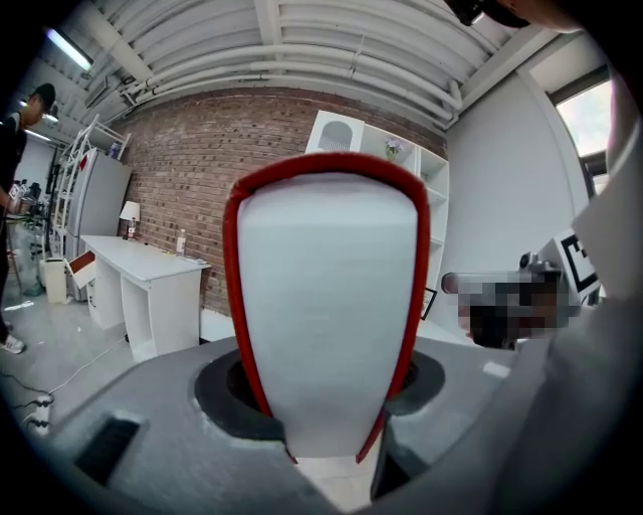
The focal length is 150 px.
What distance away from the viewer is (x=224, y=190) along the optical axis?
3.318 ft

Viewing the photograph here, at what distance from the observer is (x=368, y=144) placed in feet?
2.935

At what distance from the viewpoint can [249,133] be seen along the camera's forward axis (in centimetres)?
99.7

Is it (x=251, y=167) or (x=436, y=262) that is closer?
(x=436, y=262)

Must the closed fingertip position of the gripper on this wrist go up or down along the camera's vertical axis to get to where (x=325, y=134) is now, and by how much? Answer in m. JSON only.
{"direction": "up", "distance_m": 0.760}

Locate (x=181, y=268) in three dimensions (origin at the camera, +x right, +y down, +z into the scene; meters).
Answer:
(-0.911, 0.083, 0.771)

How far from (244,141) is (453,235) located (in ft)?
6.008

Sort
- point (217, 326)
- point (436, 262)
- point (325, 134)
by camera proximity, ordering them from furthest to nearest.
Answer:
point (217, 326), point (436, 262), point (325, 134)

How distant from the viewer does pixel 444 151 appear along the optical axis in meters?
1.171

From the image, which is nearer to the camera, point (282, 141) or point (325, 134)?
point (325, 134)

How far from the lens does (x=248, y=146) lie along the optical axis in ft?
3.298

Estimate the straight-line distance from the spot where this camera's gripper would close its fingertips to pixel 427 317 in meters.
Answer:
1.208

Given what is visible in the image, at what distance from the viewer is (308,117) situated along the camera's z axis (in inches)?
40.74

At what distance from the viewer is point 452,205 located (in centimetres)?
99.4

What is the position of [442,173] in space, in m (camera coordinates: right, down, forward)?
(0.907, -0.617, 0.885)

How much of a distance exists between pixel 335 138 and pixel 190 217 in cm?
123.7

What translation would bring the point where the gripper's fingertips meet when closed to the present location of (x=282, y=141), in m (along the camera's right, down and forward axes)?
(-0.324, -0.967, 0.918)

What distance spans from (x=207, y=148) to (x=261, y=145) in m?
0.518

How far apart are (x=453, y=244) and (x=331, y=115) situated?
1.242 m

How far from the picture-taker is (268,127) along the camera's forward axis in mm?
1009

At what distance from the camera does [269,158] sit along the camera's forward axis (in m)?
1.028

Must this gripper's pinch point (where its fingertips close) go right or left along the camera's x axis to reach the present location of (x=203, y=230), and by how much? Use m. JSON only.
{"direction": "left", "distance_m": 0.946}

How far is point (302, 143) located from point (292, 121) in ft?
0.857

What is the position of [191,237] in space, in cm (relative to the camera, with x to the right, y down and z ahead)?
(-106.2, -14.1, 100.3)

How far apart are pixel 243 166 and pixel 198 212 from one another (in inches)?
20.49

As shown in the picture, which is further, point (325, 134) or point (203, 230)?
point (203, 230)

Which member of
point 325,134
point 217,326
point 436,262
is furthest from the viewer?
point 217,326
